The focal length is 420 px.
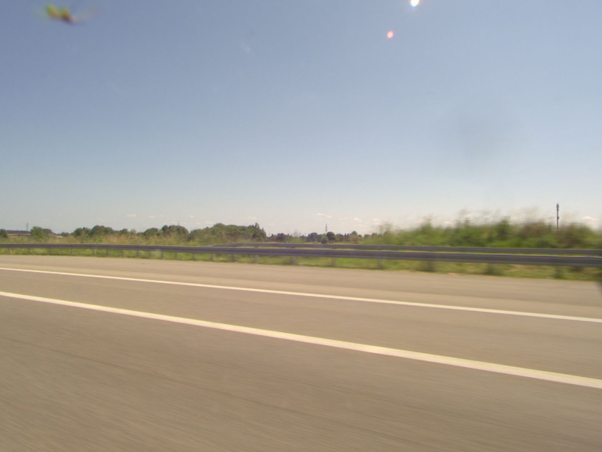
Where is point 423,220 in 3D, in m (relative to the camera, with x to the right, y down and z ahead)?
(5.88, -0.26, 20.57)

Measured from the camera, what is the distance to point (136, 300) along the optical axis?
908cm

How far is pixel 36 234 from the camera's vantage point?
4016cm

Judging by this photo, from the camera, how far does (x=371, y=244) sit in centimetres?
2016

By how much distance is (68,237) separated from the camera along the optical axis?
101 feet

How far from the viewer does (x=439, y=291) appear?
1059cm

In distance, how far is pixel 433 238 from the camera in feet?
62.0

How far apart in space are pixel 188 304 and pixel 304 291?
9.99 ft

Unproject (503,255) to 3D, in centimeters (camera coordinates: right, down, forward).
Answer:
(784, 111, 1663)

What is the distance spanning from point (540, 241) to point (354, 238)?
854cm

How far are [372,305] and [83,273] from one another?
35.7 ft

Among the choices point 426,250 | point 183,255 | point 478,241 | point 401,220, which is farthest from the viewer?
point 183,255

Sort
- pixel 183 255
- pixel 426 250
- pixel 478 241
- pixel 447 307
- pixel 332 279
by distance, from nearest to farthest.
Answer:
pixel 447 307, pixel 332 279, pixel 426 250, pixel 478 241, pixel 183 255

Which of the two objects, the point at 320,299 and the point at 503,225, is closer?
the point at 320,299

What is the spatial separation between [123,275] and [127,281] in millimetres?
1619

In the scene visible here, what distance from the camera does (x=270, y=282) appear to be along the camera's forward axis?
12256 mm

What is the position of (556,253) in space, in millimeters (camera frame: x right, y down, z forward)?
(8131, 828, 13741)

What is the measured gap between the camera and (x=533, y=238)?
16.9m

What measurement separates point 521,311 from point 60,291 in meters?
10.4

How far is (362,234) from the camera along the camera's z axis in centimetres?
2148

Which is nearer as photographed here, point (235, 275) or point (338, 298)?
point (338, 298)

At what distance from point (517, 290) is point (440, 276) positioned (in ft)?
11.1

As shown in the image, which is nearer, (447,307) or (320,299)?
(447,307)
